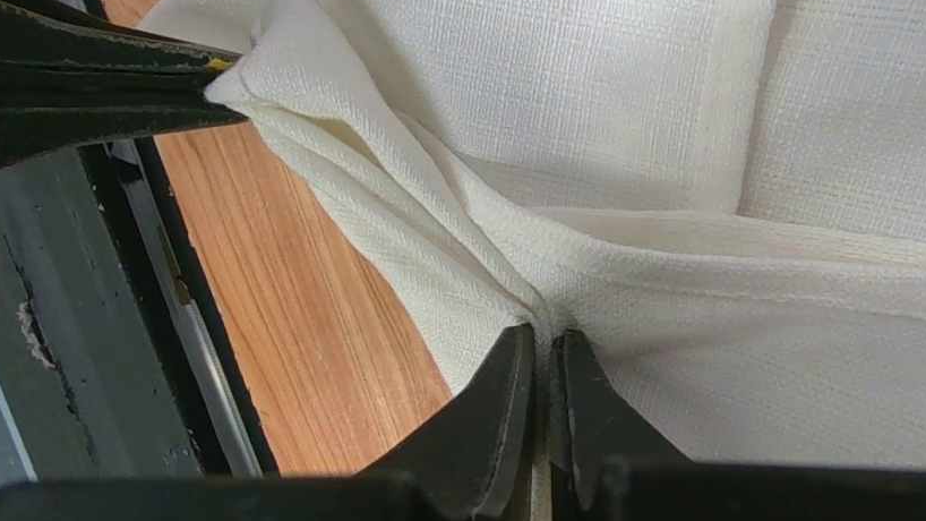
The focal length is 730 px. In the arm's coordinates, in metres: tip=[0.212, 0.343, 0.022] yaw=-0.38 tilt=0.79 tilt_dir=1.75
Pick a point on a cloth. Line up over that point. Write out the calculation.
Cloth: pixel (804, 119)
Where the gripper would land: (566, 326)
Error right in the image: about 0.048 m
Error up in the image: about 0.045 m
Image right, in the arm's axes = (cos(yaw), sin(yaw)) = (cos(-0.38), sin(-0.38)) = (0.929, -0.371)
Image up, in the arm's axes = (-sin(yaw), cos(yaw)) = (0.371, 0.929)
Move = error right * image right + error up * image up = 0.048 * (0.929, -0.371) + 0.045 * (0.371, 0.929) = (0.061, 0.024) m
Goal = tip + move = (0.212, 0.343) + (0.061, 0.024) = (0.273, 0.367) m
Distance to move = sqrt(0.061^2 + 0.024^2) = 0.066 m
Lined up to begin with (within 0.02 m)? 0.066 >= 0.02, so no
